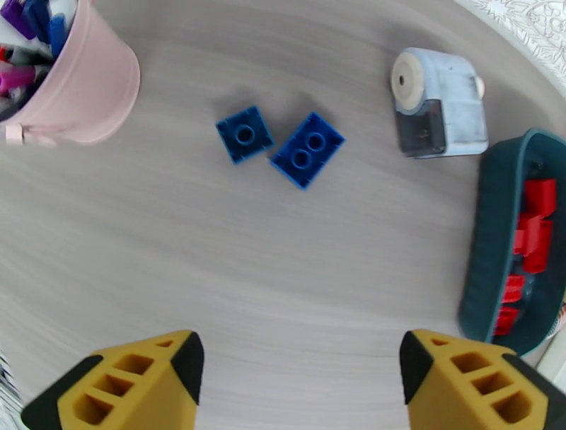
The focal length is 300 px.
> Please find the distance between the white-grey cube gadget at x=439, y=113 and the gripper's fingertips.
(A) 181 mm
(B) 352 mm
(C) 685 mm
A
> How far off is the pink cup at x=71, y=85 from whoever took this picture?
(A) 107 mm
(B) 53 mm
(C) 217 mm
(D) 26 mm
A
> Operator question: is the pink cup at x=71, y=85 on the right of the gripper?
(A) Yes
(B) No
B
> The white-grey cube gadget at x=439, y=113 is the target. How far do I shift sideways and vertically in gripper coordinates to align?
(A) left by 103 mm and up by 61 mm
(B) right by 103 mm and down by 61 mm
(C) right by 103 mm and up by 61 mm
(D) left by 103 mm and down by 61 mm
C
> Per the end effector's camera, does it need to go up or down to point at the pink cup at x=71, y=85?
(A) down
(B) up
B
